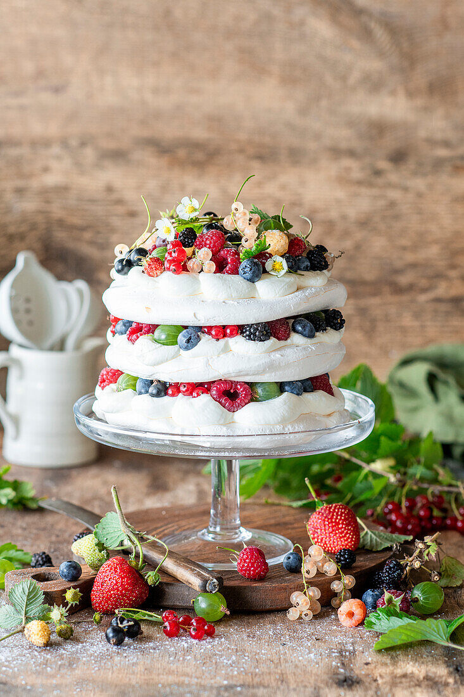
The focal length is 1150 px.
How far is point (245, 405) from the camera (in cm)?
79.8
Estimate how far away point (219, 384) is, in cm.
79.9
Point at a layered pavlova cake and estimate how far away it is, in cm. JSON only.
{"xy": [223, 328], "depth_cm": 80.0}
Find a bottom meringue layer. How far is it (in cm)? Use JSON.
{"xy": [218, 416], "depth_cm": 78.9}
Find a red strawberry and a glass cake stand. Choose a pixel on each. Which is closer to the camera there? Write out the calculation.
Red strawberry: at (118, 587), depth ≈ 77.6 cm
Glass cake stand: at (228, 471), depth ≈ 88.5 cm
Compare the depths: 77.6 < 88.5
Answer: red strawberry
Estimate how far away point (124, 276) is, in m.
0.840
